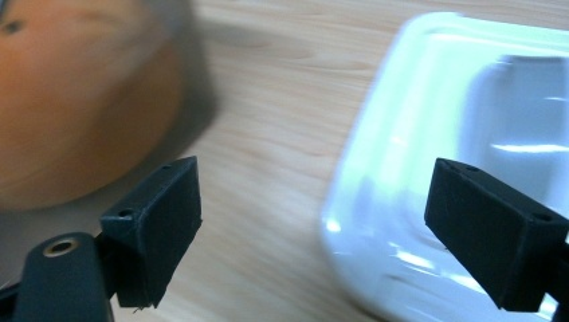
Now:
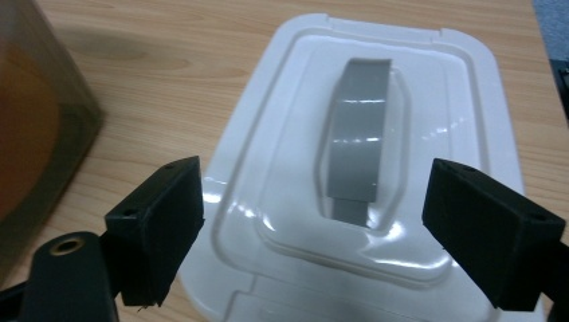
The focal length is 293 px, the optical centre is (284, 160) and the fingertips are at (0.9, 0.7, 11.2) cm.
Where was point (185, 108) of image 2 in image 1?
[311, 95]
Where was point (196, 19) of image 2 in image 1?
[315, 14]
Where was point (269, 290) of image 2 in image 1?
[417, 278]
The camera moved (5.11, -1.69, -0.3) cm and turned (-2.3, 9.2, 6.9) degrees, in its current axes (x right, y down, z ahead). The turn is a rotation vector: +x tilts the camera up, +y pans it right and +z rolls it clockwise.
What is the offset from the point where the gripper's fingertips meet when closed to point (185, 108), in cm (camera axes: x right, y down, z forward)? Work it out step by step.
Match in image 1: (311, 95)
Lens distortion: small
With the camera's turn undone = (311, 95) rotated by (2.3, -9.2, -6.9) degrees = (255, 83)
Parallax in x = 255 - 185 = 70 px
Pixels from centre = 255 - 284 = -29 px
Depth = (focal length · move right - pixels from centre · move ahead) / parallax = (293 · 5.11 - (-29) · (-0.3)) / 70 = (1497.23 - 8.7) / 70 = 1488.53 / 70 = 21.3 cm
Right of the camera = (x - centre x) · depth / focal length = (185 - 284) · 21.3 / 293 = -7.2 cm
Down from the camera = (y - centre y) · depth / focal length = (108 - 160) · 21.3 / 293 = -3.8 cm
From the fingertips = (right, down, depth) - fingertips = (-7.2, -3.8, 21.3) - (0.9, 0.7, 11.2) = (-8.1, -4.5, 10.1) cm
Is that point where the fingertips would close? no
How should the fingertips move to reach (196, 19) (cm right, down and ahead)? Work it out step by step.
Match in image 1: (315, 14)
Lens distortion: small
With the camera's turn undone = (315, 14) rotated by (2.3, -9.2, -6.9) degrees = (249, -1)
Parallax in x = 249 - 196 = 53 px
Pixels from centre = 249 - 284 = -35 px
Depth = (focal length · move right - pixels from centre · move ahead) / parallax = (293 · 5.11 - (-35) · (-0.3)) / 53 = (1497.23 - 10.5) / 53 = 1486.73 / 53 = 28.1 cm
Right of the camera ≈ -8.5 cm
Down from the camera ≈ -13.7 cm
From the fingertips = (right, down, depth) - fingertips = (-8.5, -13.7, 28.1) - (0.9, 0.7, 11.2) = (-9.4, -14.4, 16.9) cm
Is that point where the fingertips would close? no
